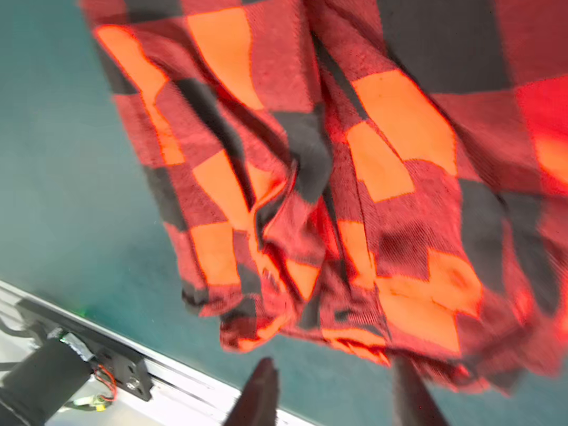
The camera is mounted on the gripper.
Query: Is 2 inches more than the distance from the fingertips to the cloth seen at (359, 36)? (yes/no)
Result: No.
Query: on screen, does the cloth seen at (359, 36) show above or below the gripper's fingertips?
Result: Above.
